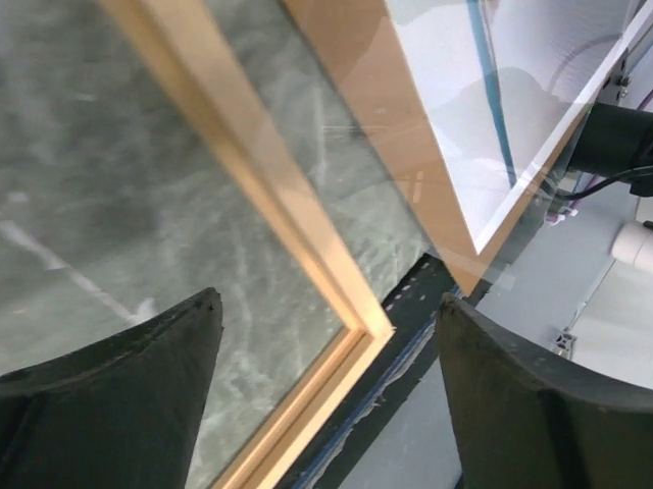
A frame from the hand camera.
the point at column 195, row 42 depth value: 13 centimeters.
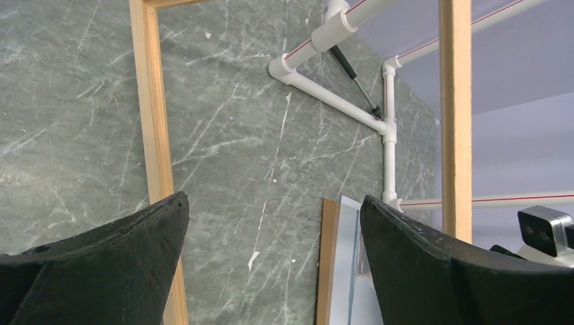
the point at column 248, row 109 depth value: 49 centimeters.
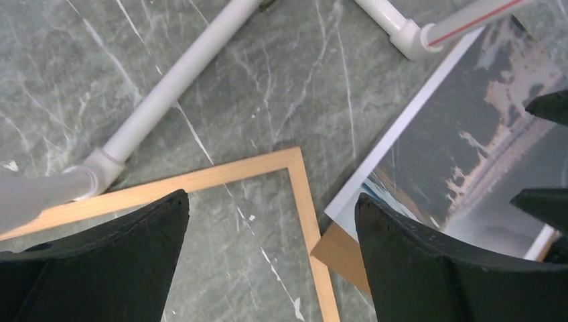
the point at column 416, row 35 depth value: 35 centimeters.
